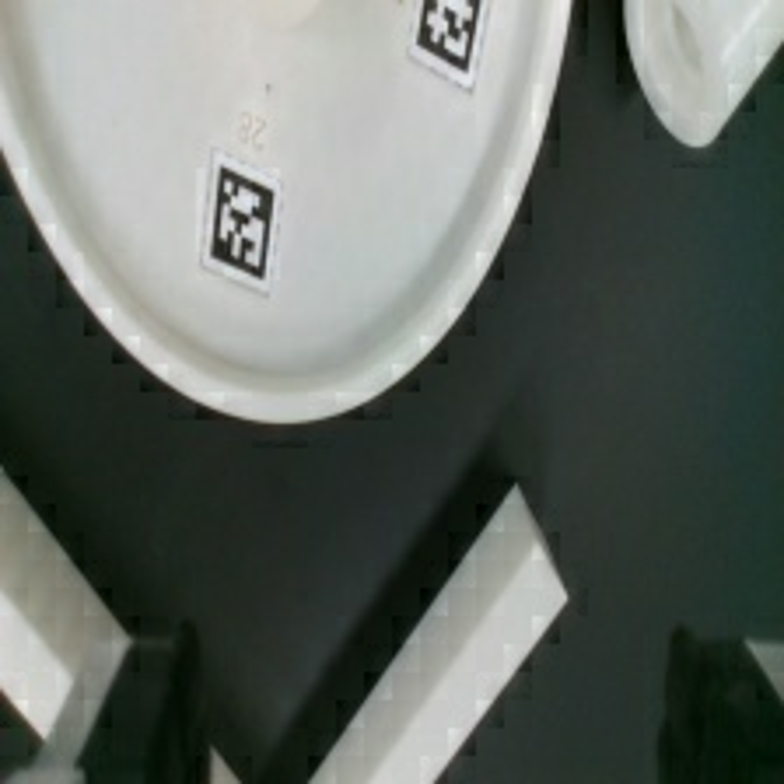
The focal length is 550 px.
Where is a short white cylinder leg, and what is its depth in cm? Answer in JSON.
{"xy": [708, 78], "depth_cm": 17.6}
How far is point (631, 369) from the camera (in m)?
0.24
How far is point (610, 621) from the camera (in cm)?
26.4
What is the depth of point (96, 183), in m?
0.20
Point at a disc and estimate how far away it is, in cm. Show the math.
Location: (274, 208)
Opposite edges: (33, 211), (512, 211)
Apparent span = 512 − 33 = 479 px
True span ≈ 16.9 cm
Depth = focal length × true span / apparent span = 550 × 16.9 / 479 = 19.4 cm
